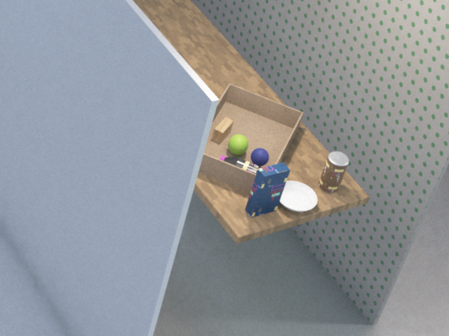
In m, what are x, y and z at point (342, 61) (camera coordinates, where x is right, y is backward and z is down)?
(0.408, -4.386, -0.369)

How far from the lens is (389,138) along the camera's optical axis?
4.271m

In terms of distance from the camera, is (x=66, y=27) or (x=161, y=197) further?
(x=66, y=27)

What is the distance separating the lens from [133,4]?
3.423 meters

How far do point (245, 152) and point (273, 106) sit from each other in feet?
0.695

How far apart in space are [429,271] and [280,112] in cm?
112.0

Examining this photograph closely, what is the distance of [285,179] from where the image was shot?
3.735 metres

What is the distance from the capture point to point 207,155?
3.830 metres

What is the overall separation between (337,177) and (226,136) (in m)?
0.387

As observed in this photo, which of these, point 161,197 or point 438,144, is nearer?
point 161,197

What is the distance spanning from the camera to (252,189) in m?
3.739

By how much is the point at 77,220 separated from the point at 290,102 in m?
1.075

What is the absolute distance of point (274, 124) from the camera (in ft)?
13.556

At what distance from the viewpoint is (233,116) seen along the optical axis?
13.498 ft

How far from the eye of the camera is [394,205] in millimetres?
4329

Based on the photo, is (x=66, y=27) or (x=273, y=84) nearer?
(x=66, y=27)

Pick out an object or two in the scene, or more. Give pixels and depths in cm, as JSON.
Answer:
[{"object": "ball", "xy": [259, 157], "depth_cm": 387.3}, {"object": "box", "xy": [267, 190], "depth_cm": 372.3}]

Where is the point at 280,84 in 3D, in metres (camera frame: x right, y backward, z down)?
(0.210, -4.717, -0.311)
